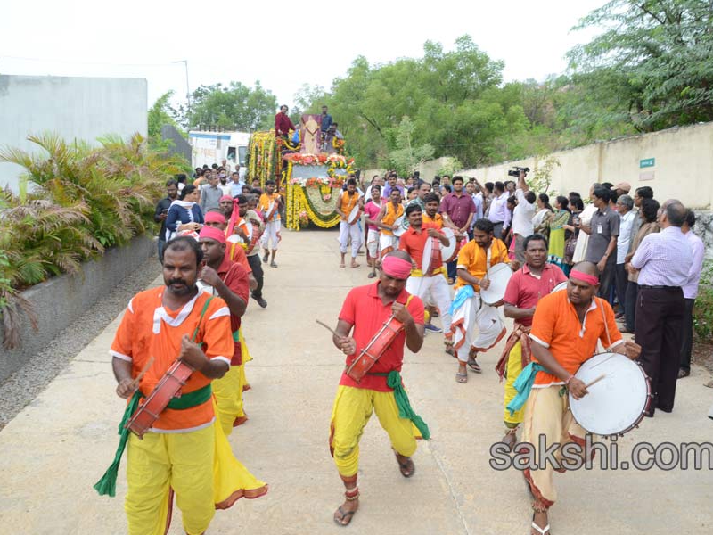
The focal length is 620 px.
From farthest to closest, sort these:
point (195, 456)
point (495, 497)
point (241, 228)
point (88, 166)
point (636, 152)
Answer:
point (636, 152) → point (88, 166) → point (241, 228) → point (495, 497) → point (195, 456)

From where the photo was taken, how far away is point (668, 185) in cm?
1006

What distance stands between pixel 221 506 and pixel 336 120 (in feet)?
124

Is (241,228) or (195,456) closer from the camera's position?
(195,456)

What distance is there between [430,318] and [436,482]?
15.7 ft

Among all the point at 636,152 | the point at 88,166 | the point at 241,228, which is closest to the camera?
the point at 241,228

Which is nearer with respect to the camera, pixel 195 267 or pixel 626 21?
pixel 195 267

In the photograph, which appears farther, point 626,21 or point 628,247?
point 626,21

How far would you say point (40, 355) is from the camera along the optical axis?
6.86m

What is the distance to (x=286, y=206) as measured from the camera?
67.1 ft

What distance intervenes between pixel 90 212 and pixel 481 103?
23595mm

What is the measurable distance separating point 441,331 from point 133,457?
5.96 metres

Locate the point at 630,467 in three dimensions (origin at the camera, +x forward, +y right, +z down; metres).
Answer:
(4.75, 2.13, 1.55)

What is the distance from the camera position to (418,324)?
4051 mm

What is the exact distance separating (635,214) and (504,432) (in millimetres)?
4512

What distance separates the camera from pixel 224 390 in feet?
16.0

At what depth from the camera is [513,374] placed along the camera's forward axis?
16.5 feet

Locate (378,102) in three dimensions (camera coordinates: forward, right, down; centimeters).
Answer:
(3376, 120, -904)

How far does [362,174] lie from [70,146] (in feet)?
93.9

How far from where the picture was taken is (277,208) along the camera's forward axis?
42.2 ft

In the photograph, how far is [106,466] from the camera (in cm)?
454

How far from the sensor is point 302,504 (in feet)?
13.4

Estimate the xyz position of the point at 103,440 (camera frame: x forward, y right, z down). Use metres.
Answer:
(4.99, -2.02, 1.39)
